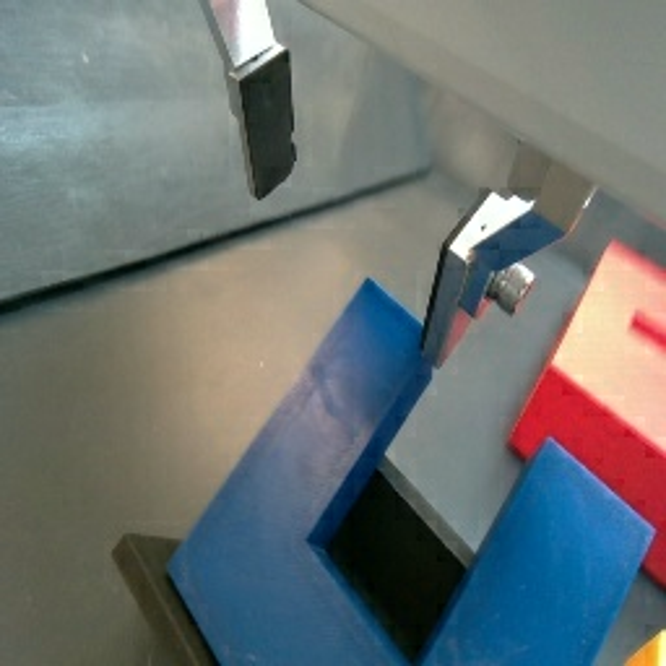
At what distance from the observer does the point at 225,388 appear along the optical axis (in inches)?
8.86

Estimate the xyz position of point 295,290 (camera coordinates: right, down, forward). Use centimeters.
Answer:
(-2.3, -2.4, 30.2)

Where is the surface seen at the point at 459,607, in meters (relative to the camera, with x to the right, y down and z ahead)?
(0.036, 0.055, 0.108)

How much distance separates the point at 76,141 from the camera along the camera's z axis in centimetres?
24.6

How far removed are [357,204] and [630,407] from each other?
280 millimetres

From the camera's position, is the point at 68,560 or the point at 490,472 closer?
the point at 68,560

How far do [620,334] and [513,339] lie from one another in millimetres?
81

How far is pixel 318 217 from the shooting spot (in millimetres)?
384

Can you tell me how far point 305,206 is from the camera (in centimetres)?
37.5

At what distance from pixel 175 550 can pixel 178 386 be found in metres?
0.086

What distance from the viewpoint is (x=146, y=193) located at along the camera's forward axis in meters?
0.272

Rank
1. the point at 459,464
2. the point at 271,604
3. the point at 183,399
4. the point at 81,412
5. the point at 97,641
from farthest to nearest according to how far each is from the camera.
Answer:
the point at 459,464
the point at 183,399
the point at 81,412
the point at 97,641
the point at 271,604

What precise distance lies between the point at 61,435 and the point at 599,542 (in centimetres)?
20.7

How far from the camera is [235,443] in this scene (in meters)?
0.205

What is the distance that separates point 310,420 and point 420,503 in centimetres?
4.9

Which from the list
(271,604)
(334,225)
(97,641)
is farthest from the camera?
(334,225)

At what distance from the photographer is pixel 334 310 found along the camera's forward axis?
0.298 metres

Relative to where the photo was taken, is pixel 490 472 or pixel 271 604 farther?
pixel 490 472

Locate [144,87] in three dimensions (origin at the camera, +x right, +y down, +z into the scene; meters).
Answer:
(-0.126, -0.129, 0.281)

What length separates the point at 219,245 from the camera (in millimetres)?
312

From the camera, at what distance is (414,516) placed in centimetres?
14.6

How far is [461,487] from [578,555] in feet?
0.401

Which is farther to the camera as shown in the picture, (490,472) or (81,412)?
(490,472)
